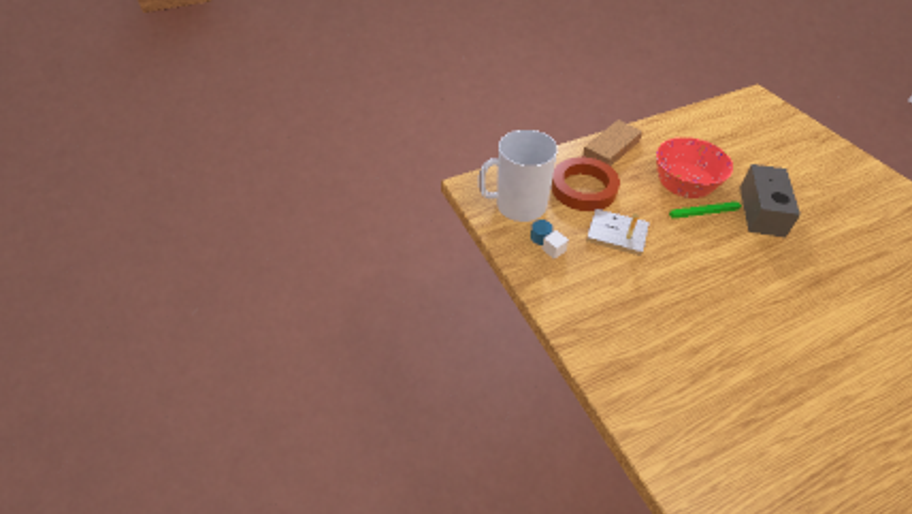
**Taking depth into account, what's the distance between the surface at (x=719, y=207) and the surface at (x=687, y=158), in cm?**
12.6 centimetres

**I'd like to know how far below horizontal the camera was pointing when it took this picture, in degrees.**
49 deg

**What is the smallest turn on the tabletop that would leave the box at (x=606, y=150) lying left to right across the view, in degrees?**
46 deg

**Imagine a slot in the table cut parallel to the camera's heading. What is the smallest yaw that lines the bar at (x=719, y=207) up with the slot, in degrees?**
81 deg

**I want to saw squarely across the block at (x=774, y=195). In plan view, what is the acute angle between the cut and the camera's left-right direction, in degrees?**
14 deg

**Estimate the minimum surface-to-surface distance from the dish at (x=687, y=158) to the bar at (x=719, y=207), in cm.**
2.2 centimetres

